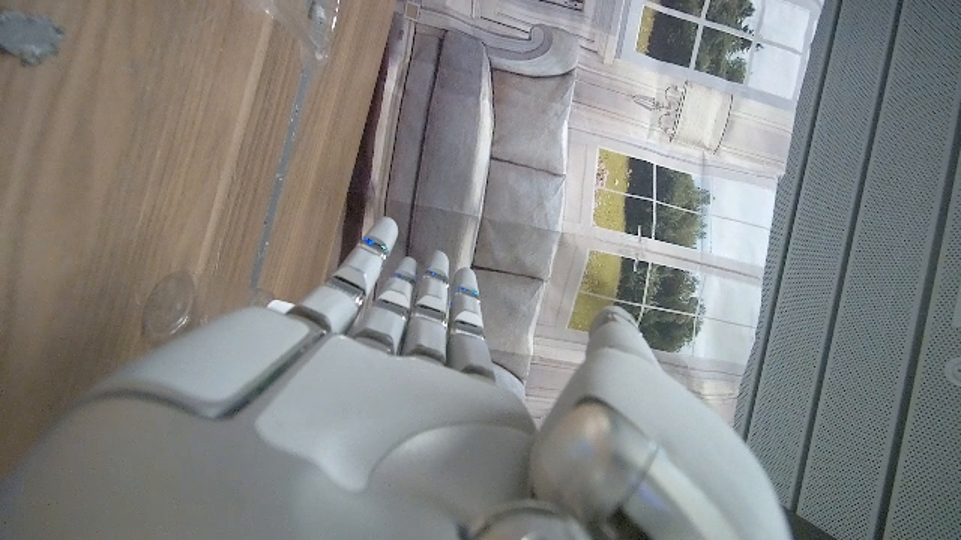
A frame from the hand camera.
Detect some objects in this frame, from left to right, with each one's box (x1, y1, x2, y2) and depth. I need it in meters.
- gray perforated metal panel: [734, 2, 838, 438]; 1.457 m
- gray perforated metal panel: [748, 0, 898, 508]; 1.316 m

